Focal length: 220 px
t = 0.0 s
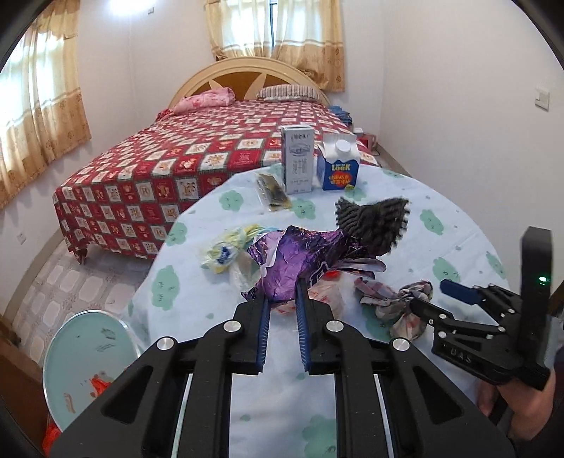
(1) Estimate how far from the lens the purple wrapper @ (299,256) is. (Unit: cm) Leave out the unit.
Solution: 13.4
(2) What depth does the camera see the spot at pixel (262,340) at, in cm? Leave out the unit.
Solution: 7.4
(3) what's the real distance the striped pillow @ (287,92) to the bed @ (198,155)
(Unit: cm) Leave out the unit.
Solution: 164.2
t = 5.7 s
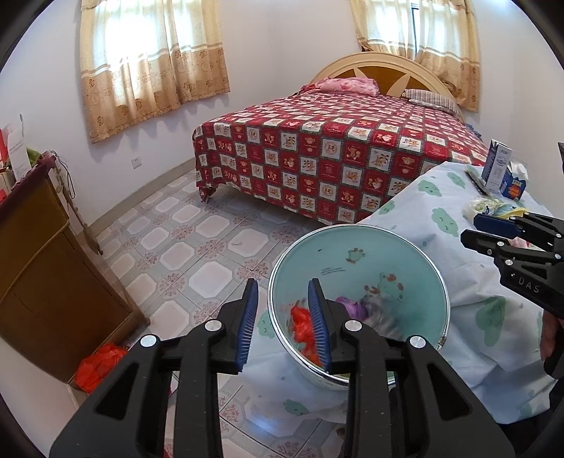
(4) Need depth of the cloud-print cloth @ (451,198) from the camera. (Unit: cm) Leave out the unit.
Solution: 31.9
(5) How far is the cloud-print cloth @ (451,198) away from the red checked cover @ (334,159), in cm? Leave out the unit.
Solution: 53.5
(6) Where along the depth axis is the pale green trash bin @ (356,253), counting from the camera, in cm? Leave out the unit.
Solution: 33.1
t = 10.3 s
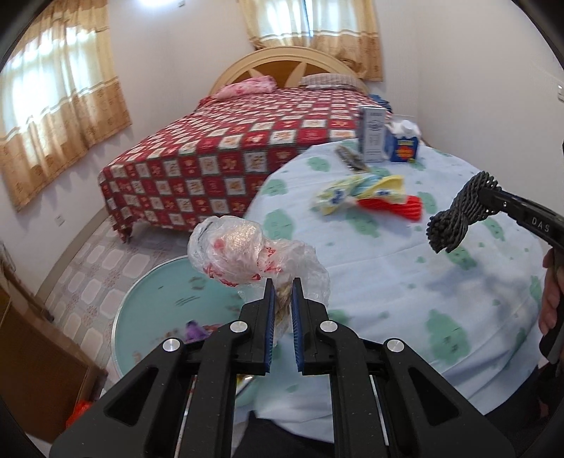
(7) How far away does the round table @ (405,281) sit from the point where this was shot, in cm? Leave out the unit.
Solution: 21.6
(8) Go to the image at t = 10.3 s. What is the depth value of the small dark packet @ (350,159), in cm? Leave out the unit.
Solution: 42.5
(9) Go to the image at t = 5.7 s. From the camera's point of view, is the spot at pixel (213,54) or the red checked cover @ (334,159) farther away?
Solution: spot at pixel (213,54)
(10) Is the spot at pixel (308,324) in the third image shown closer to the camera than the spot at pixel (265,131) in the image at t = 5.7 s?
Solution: yes
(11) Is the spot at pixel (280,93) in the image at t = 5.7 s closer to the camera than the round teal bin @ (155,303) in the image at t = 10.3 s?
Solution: no
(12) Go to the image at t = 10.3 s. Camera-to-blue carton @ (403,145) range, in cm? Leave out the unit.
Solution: 41.5
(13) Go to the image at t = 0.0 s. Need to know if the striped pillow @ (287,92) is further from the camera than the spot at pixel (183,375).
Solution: yes
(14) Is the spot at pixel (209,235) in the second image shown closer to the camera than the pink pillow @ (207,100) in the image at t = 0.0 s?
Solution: yes
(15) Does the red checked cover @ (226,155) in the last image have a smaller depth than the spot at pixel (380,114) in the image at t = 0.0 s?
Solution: yes
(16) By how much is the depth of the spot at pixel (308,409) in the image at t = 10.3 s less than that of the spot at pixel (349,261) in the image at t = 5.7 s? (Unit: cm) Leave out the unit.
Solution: 18.0
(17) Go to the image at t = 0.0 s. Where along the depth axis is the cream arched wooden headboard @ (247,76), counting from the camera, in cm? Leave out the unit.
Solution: 195.3
